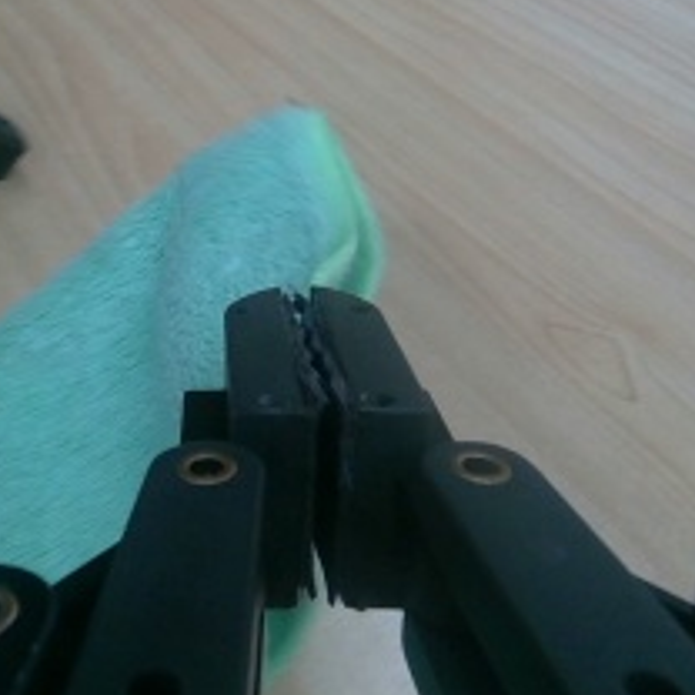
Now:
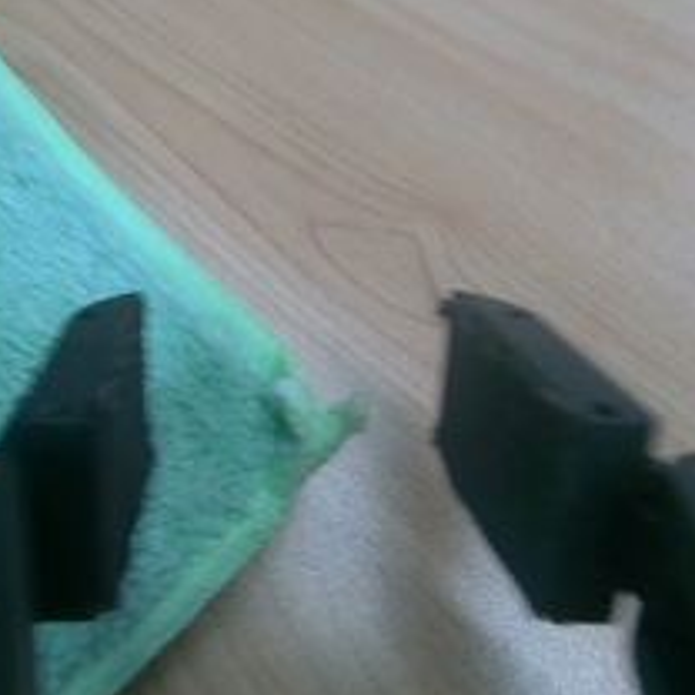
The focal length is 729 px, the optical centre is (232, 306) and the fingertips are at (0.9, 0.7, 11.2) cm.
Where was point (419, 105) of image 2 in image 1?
[621, 254]
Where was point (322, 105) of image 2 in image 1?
[554, 246]
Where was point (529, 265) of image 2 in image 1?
out of view
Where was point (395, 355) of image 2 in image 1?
[602, 417]
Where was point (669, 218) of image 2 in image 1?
out of view
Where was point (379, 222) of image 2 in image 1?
[591, 328]
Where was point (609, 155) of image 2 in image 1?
out of view
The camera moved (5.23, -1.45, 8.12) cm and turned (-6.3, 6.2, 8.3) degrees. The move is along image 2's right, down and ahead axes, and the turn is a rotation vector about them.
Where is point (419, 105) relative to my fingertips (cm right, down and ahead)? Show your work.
In image 1: (621, 254)
Lens distortion: small
Without the rotation = (621, 254) rotated by (6.3, -6.2, -8.3) degrees = (514, 129)
Parallax in x = 514 - 419 = 95 px
Pixels from centre = 514 - 232 = 282 px
Depth = (focal length · move right - pixels from centre · move ahead) / parallax = (729 · 5.23 - 282 · 8.12) / 95 = (3812.67 - 2289.84) / 95 = 1522.83 / 95 = 16.0 cm
Right of the camera = (x - centre x) · depth / focal length = (419 - 232) · 16.0 / 729 = 4.1 cm
Down from the camera = (y - centre y) · depth / focal length = (105 - 306) · 16.0 / 729 = -4.4 cm
Offset = (right, down, depth) - fingertips = (4.1, -4.4, 16.0) - (0.9, 0.7, 11.2) = (3.2, -5.1, 4.8) cm
Between the fingers? no
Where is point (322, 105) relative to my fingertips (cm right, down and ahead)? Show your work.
In image 1: (554, 246)
Lens distortion: small
Without the rotation = (554, 246) rotated by (6.3, -6.2, -8.3) degrees = (451, 129)
Parallax in x = 451 - 322 = 129 px
Pixels from centre = 451 - 232 = 219 px
Depth = (focal length · move right - pixels from centre · move ahead) / parallax = (729 · 5.23 - 219 · 8.12) / 129 = (3812.67 - 1778.28) / 129 = 2034.39 / 129 = 15.8 cm
Right of the camera = (x - centre x) · depth / focal length = (322 - 232) · 15.8 / 729 = 2.0 cm
Down from the camera = (y - centre y) · depth / focal length = (105 - 306) · 15.8 / 729 = -4.4 cm
Offset = (right, down, depth) - fingertips = (2.0, -4.4, 15.8) - (0.9, 0.7, 11.2) = (1.1, -5.1, 4.6) cm
Between the fingers? no
